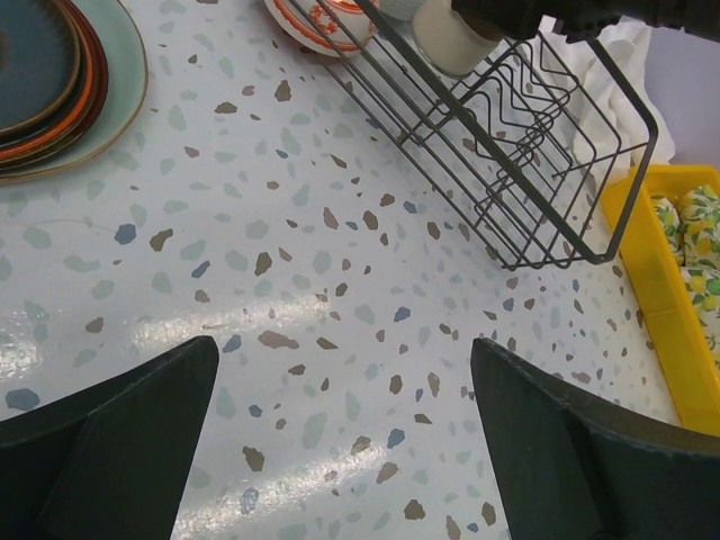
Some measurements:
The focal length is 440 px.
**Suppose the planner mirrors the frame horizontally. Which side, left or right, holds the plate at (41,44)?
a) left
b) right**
b)

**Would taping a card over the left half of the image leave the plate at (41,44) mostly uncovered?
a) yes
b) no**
b)

